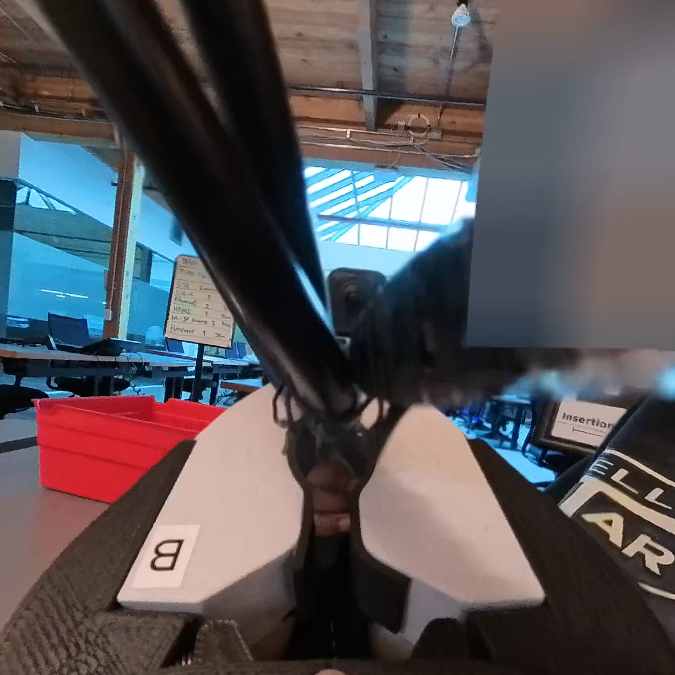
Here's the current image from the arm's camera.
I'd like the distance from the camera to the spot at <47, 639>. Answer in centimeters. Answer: It's 5.3 cm away.
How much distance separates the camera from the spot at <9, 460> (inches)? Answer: Its depth is about 22.4 in.
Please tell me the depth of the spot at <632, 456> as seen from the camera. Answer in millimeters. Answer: It's roughly 227 mm from the lens.
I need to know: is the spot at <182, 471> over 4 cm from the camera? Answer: Yep
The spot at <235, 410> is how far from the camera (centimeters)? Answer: I'd estimate 10.3 cm.
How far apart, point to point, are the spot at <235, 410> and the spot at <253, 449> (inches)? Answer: It comes to 0.6 in.
